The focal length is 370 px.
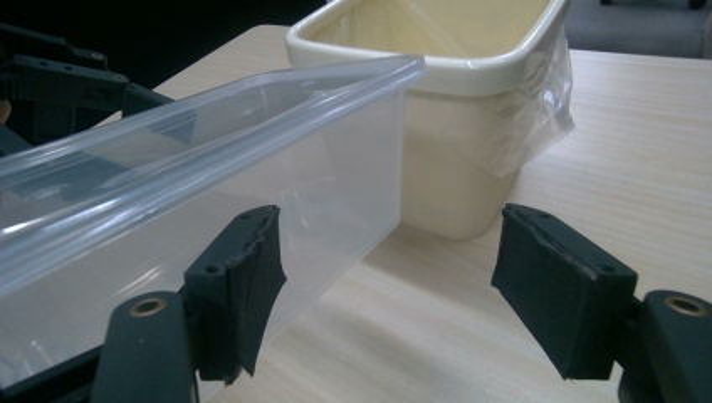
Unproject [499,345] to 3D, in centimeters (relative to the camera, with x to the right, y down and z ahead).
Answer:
(9.3, 9.1, 23.2)

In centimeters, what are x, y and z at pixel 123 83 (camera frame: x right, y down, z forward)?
(-13.3, -6.9, 20.8)

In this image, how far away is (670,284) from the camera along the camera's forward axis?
9.42 inches

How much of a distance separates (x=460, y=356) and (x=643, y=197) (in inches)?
7.97

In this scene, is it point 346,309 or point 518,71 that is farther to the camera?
point 346,309

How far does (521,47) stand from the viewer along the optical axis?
7.06 inches

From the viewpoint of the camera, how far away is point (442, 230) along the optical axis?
0.288 m

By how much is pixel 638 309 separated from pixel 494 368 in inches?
7.05

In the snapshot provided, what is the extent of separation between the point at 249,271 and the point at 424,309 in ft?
0.674

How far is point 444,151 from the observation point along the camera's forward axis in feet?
0.743

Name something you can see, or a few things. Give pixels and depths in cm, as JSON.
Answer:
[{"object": "thin plastic bag", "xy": [539, 101], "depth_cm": 22.9}]

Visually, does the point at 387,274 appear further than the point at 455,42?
No

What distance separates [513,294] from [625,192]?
27.2 centimetres

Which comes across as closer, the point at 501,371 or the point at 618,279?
the point at 618,279

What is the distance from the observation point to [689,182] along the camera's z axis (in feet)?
0.964

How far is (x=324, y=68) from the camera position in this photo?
0.728ft

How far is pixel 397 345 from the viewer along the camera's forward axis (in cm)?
24.2

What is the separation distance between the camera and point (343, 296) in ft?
0.895
